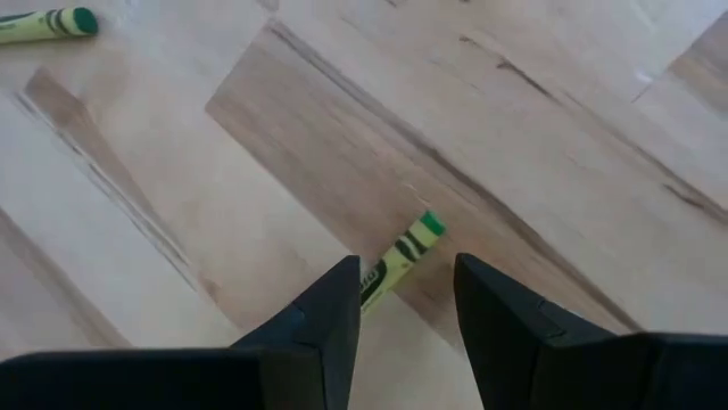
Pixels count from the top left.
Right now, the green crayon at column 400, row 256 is 0.5cm from the gripper tips.
